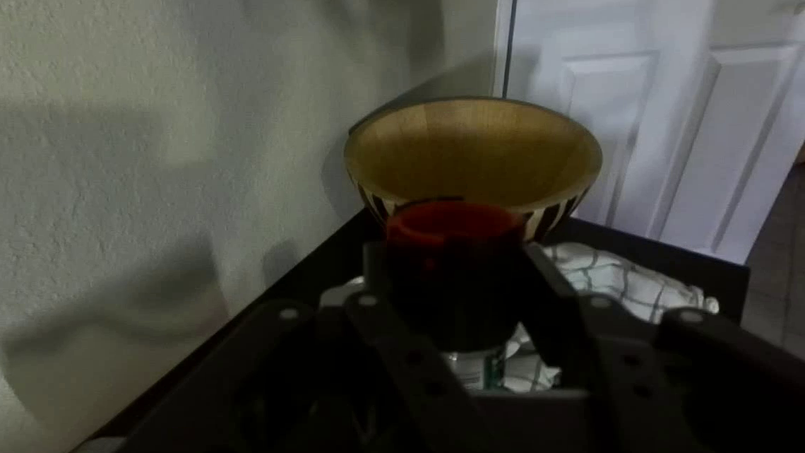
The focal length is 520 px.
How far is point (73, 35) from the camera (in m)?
0.394
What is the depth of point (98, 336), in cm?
50.2
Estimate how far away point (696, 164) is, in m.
1.323
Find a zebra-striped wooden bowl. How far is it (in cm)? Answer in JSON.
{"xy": [492, 150], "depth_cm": 78.1}
